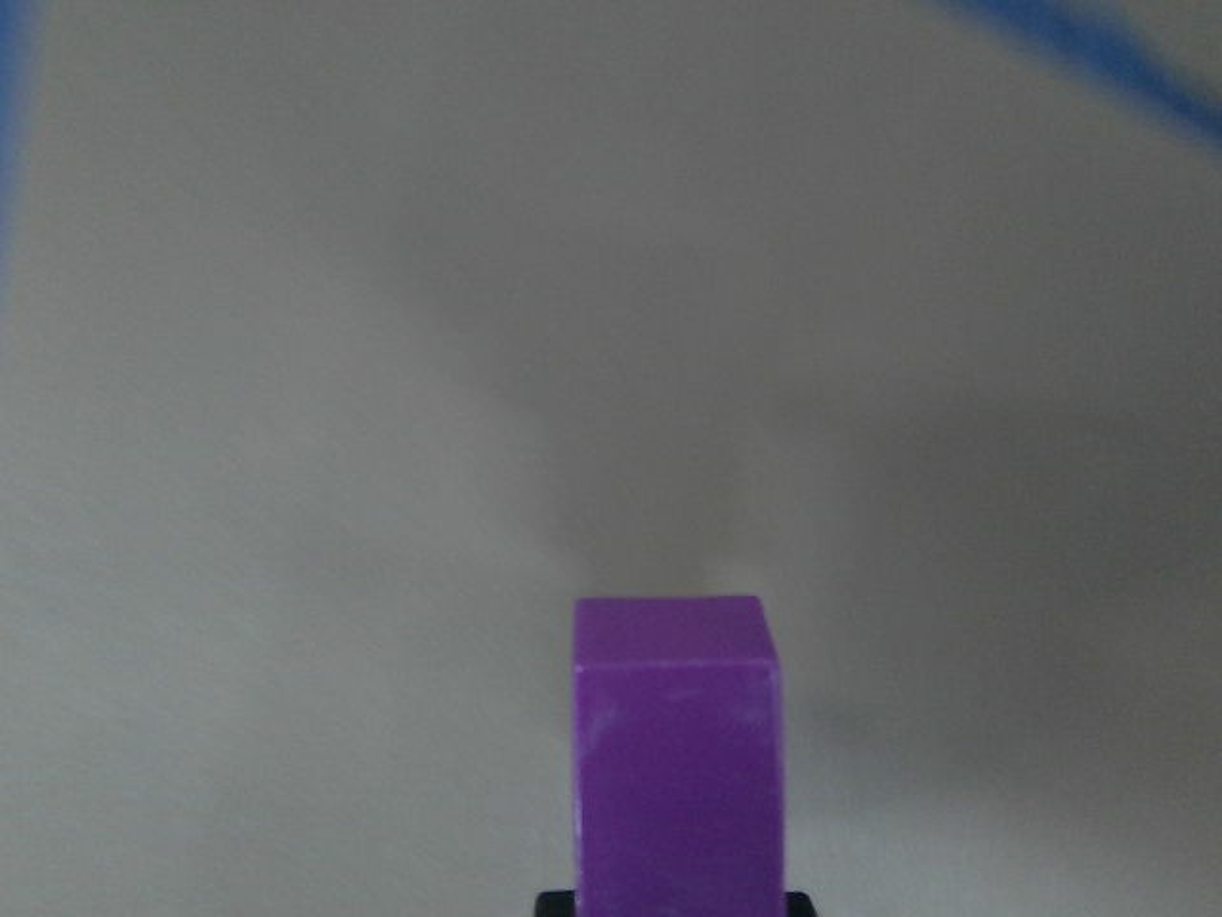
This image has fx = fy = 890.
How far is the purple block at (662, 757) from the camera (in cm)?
12.5
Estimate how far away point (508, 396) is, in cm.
19.6
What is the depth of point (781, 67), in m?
0.175
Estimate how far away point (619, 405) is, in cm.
19.4
